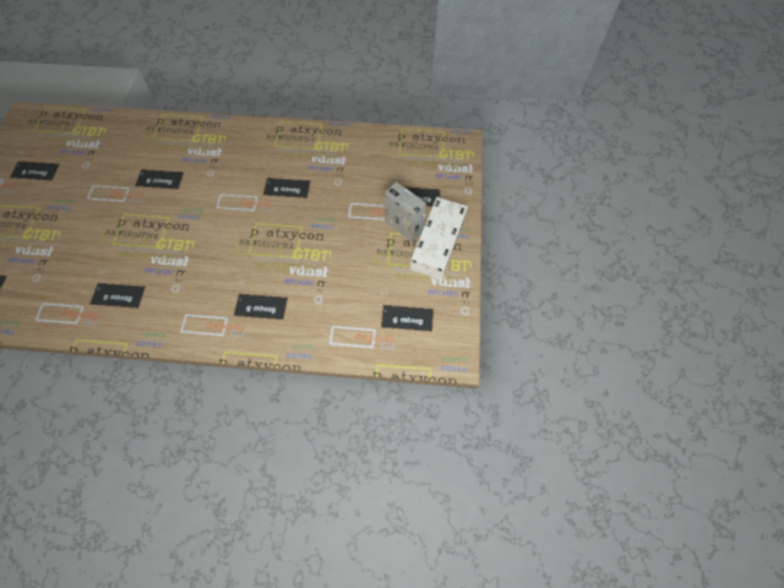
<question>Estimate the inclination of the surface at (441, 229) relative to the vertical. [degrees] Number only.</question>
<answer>90</answer>
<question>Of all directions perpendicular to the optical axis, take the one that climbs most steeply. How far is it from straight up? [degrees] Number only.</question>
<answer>64</answer>
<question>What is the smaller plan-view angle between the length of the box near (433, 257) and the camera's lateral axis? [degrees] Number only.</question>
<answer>69</answer>
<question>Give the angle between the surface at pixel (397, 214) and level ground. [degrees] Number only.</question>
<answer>90</answer>
